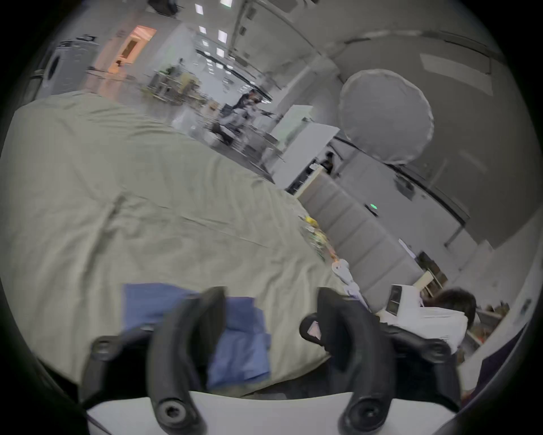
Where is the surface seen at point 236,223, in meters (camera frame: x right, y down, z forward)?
(-0.120, 0.018, 0.532)

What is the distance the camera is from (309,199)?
1306 millimetres

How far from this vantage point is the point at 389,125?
3.083ft

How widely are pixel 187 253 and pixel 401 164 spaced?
5.493 feet

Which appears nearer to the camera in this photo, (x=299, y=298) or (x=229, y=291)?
(x=229, y=291)

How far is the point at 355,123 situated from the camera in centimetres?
113.2

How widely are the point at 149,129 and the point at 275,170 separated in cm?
333.9

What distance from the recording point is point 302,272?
0.583 metres

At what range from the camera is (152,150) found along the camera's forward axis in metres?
0.481

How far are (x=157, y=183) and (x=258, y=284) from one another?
0.397 m

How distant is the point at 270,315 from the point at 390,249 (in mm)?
787

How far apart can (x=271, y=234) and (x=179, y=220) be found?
1.261 feet

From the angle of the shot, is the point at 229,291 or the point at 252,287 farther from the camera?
the point at 252,287

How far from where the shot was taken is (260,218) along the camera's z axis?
2.298 ft

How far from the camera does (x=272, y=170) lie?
387.8cm

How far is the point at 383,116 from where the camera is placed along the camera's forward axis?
0.922m

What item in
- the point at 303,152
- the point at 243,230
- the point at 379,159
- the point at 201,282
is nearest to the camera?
the point at 201,282

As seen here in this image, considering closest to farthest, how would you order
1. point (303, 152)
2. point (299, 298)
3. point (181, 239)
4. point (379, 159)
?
point (181, 239)
point (299, 298)
point (379, 159)
point (303, 152)

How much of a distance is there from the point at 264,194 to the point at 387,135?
115.8 cm

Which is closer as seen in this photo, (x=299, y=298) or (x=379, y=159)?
(x=299, y=298)

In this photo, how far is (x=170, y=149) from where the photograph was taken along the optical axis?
0.598 meters

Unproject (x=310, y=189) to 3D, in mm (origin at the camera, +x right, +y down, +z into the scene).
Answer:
(331, -243, 1342)

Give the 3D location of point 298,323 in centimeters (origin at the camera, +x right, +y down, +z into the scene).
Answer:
(7.0, 27.3, 35.6)
